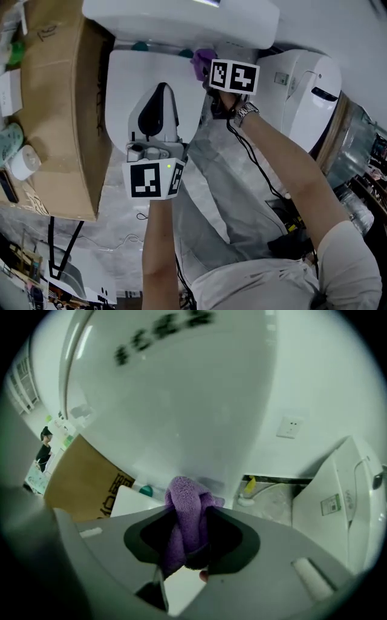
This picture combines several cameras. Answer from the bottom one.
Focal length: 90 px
1. So how far away from us is the purple cloth at (184,498) in this picture?
a: 5.2 inches
b: 3.4 inches
c: 2.2 inches
b
2. So how far away from us is point (252,491) in this picture?
a: 21.7 inches
b: 39.3 inches
c: 71.1 inches
d: 128.6 inches
a
3. So how far away from us is point (182,518) in this picture?
a: 5.8 inches
b: 1.0 inches
c: 1.8 inches
d: 3.3 inches
d
4. So how far away from us is point (187,543) in this picture?
a: 0.8 inches
b: 6.0 inches
c: 1.6 inches
d: 3.1 inches
d
5. So how far away from us is point (271,440) in this picture?
a: 7.9 inches
b: 16.7 inches
c: 11.5 inches
c
6. So how far away from us is point (121,485) in this picture?
a: 11.8 inches
b: 6.3 inches
a
